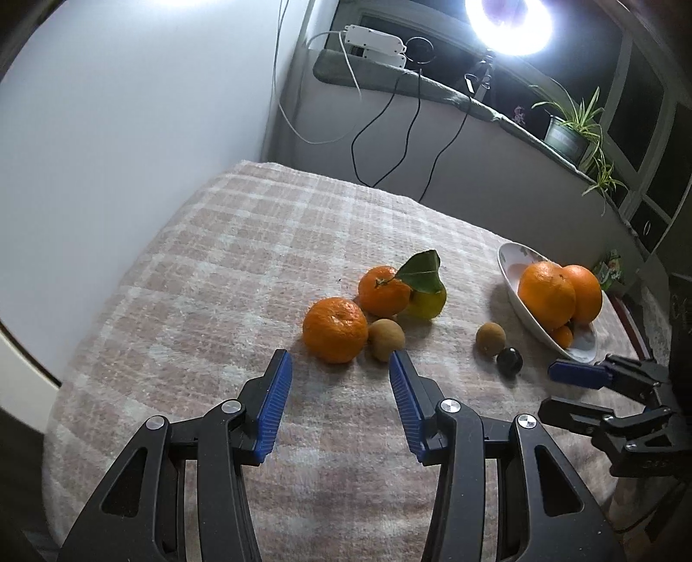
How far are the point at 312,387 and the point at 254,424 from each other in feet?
0.240

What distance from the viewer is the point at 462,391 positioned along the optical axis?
0.532 ft

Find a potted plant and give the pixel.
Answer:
(570, 129)

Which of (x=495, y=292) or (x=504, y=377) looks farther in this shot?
(x=495, y=292)

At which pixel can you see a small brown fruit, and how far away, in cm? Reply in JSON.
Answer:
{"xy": [386, 340], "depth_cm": 16.0}

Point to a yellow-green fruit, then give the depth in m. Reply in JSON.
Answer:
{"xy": [426, 302], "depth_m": 0.192}

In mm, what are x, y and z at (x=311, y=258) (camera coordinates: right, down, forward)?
(-25, -24, 219)

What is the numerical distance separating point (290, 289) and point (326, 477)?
0.127m

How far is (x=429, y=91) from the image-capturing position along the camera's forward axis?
0.429 m

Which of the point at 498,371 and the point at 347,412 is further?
the point at 498,371

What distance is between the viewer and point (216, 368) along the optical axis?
0.135 metres

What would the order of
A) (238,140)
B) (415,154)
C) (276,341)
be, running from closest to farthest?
(276,341) → (238,140) → (415,154)

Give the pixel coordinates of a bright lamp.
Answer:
(510, 21)

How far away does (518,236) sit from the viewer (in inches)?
25.97

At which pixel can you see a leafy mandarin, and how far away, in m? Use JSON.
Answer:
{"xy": [383, 291], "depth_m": 0.180}

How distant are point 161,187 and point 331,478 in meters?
0.269

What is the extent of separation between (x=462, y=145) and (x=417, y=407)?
2.035 feet

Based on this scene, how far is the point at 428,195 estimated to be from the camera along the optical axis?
0.615 meters

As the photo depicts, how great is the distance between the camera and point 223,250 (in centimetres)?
20.1

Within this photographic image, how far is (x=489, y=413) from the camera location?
0.500 feet

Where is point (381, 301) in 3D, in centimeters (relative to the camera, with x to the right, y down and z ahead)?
(2.7, 1.0, 18.3)

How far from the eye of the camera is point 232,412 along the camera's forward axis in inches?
2.92

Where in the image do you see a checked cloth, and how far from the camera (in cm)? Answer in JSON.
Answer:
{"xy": [242, 241], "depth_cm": 21.2}
